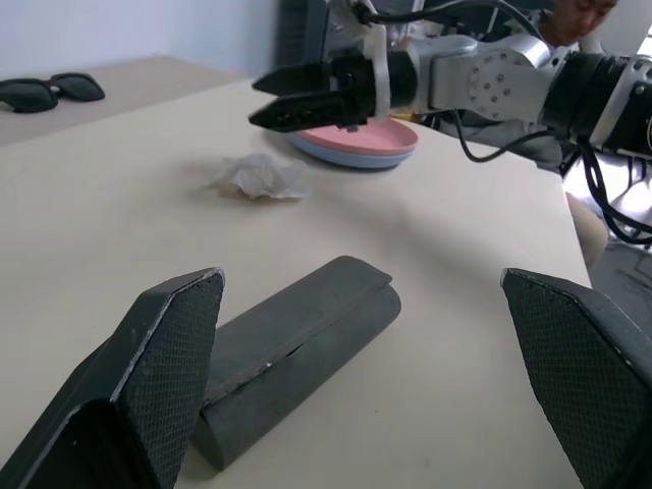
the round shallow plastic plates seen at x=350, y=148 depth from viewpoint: 0.503m
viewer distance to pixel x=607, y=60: 0.281m
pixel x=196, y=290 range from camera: 0.085m
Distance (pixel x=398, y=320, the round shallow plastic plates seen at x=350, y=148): 0.272m
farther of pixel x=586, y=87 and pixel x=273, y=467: pixel x=586, y=87
